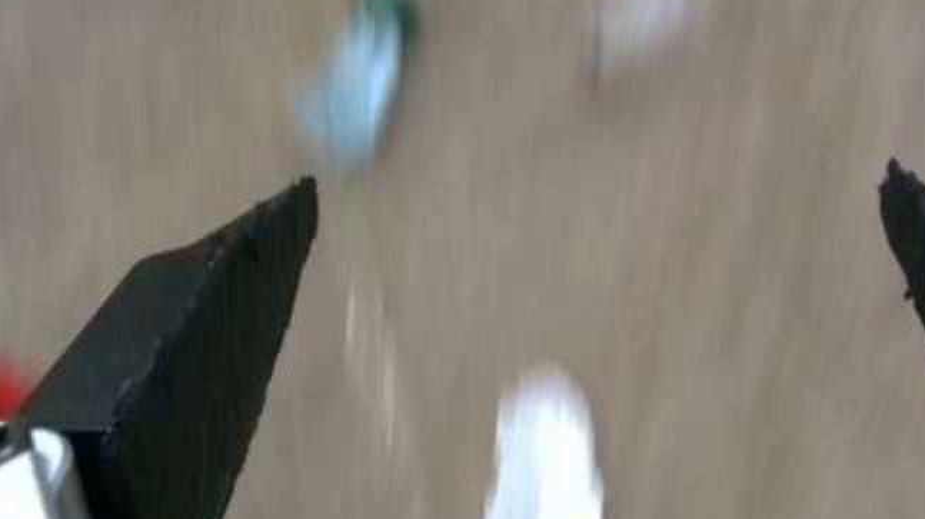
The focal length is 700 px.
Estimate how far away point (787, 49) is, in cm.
54.1
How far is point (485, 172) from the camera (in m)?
0.59
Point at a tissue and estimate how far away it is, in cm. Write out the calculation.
Location: (546, 498)
Edges: (485, 501), (603, 498)
Size in pixels = sqrt((603 - 485)^2 + (501 - 498)^2) = 118 px
Physical size ≈ 8.5 cm
Distance = focal length * physical size / size in pixels = 700 * 8.5 / 118 = 50.4 cm
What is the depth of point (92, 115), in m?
0.81
